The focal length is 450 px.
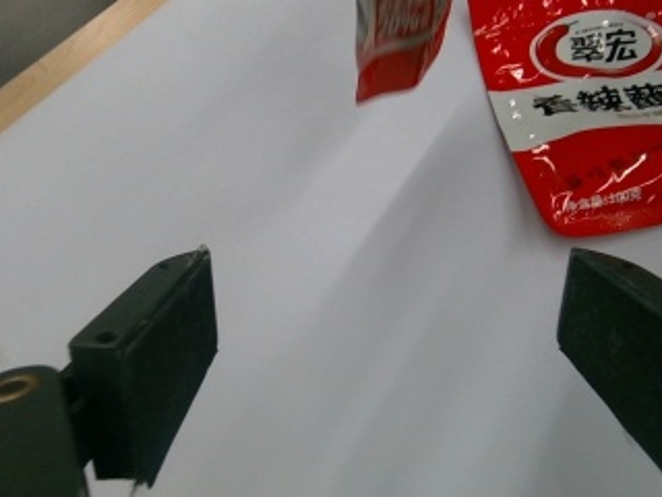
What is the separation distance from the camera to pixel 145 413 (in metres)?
0.07

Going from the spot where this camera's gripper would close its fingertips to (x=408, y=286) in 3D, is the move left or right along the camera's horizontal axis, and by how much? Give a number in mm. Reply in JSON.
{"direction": "right", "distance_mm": 29}

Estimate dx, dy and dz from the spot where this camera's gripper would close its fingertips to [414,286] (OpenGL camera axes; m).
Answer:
(0.032, -0.013, -0.121)

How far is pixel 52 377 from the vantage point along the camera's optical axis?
65mm

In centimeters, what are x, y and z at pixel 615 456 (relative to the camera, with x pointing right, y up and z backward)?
(11.9, -8.7, -18.3)

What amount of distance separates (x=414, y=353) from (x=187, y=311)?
15.6 centimetres

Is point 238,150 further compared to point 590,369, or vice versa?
point 238,150

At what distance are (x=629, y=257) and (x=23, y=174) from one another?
0.39m

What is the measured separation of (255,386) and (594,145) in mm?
219

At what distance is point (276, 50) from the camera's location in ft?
1.14

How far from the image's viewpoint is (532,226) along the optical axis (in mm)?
241

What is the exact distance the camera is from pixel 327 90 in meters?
0.32

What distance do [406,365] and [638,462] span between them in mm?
102

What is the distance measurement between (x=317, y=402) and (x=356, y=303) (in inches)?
2.11

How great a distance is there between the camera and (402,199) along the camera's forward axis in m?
0.26

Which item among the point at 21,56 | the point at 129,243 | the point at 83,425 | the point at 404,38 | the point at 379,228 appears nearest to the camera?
the point at 83,425

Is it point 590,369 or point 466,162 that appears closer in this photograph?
point 590,369

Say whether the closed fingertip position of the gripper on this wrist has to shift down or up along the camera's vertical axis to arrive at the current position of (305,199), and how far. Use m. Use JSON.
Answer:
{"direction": "up", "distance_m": 0.037}

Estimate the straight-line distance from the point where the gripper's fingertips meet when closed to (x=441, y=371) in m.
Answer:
0.12

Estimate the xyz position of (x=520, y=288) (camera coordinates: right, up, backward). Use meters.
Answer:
(0.096, -0.020, -0.225)

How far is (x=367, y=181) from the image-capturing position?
10.74 inches

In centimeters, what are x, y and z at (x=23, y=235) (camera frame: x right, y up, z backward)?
(-19.8, 0.9, -29.1)

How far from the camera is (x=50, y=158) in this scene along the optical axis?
12.74 inches

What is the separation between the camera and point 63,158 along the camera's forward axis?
0.32 meters

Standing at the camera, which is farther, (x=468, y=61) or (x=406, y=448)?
(x=468, y=61)

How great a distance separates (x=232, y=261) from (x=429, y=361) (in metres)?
0.12

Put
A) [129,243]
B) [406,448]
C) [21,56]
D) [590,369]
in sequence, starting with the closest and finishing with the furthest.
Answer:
[590,369] < [406,448] < [129,243] < [21,56]
